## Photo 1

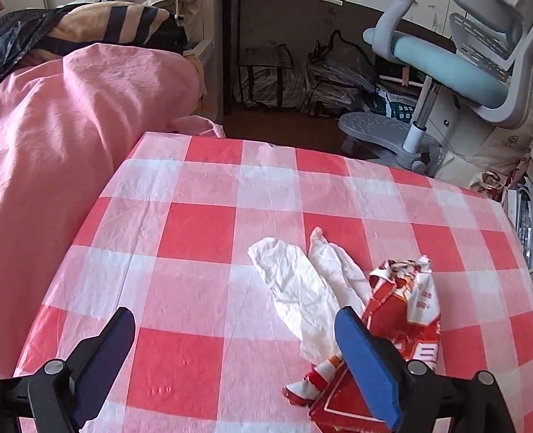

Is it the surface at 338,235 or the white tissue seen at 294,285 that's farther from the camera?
surface at 338,235
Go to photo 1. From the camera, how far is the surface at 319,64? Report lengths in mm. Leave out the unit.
1170
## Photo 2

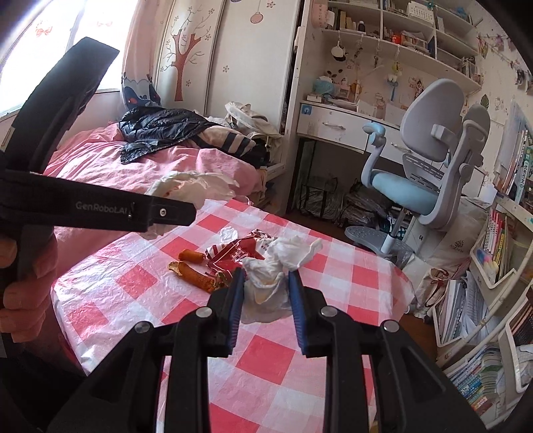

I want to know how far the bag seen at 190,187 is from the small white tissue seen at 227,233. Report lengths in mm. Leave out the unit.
262
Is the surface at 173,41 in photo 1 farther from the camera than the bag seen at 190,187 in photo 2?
Yes
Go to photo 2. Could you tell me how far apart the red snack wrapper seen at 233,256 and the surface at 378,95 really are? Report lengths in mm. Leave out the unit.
1611
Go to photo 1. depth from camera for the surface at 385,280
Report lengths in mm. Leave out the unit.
157
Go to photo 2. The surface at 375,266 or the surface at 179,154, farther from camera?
surface at 179,154
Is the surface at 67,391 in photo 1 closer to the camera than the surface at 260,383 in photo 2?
Yes
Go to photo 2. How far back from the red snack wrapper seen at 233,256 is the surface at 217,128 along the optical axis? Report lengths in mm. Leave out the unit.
432
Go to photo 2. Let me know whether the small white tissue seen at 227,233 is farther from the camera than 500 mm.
No
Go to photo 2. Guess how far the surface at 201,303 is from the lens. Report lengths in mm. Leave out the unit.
265
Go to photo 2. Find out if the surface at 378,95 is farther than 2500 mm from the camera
No
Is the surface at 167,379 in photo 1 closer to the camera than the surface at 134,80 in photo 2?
Yes
